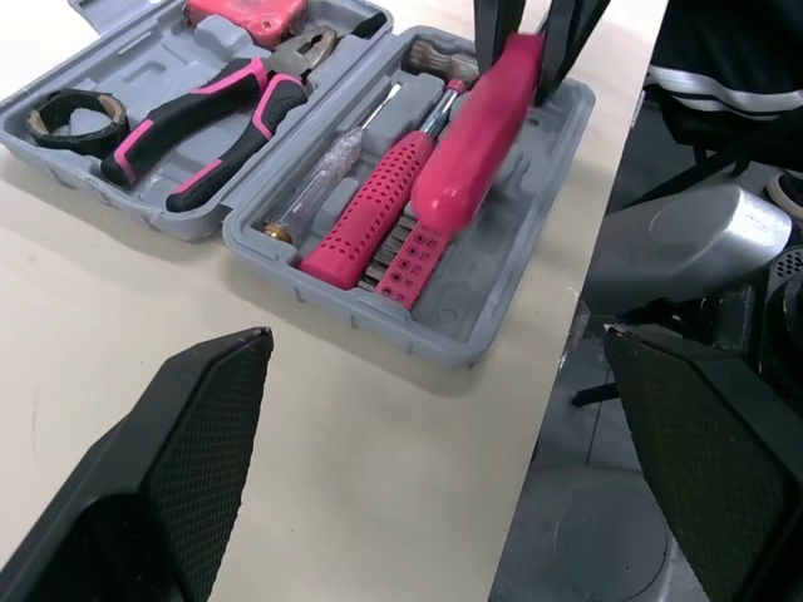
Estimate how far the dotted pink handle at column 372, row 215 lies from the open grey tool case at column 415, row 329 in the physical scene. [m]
About 0.060m.

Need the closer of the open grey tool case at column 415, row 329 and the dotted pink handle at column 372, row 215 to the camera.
The open grey tool case.

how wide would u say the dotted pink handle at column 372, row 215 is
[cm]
About 2.2cm.

